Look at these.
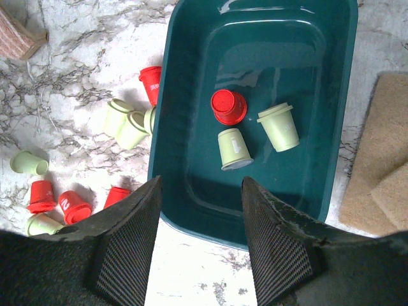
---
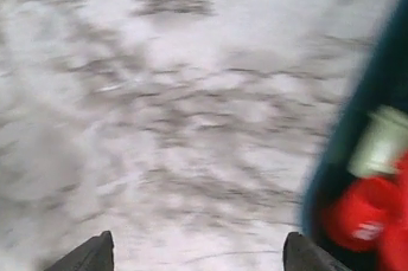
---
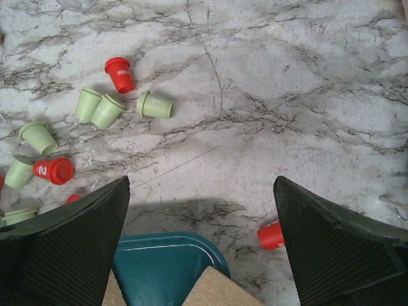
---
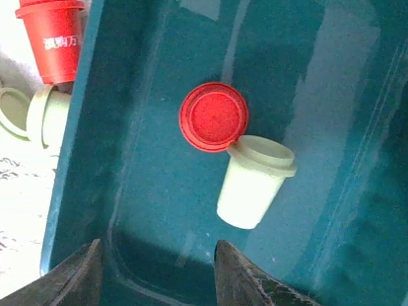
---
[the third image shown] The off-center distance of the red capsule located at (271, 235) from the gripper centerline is 7.9 centimeters to the right.
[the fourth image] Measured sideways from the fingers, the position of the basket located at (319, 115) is 9.0 centimeters to the right.
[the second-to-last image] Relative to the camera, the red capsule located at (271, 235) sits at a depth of 27.7 centimeters.
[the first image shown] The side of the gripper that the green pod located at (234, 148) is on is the right.
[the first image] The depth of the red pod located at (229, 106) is 24.3 centimeters.
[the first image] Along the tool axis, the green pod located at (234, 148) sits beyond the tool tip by 8.5 centimeters.
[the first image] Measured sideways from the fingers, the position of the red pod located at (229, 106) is 2.8 centimeters to the right.
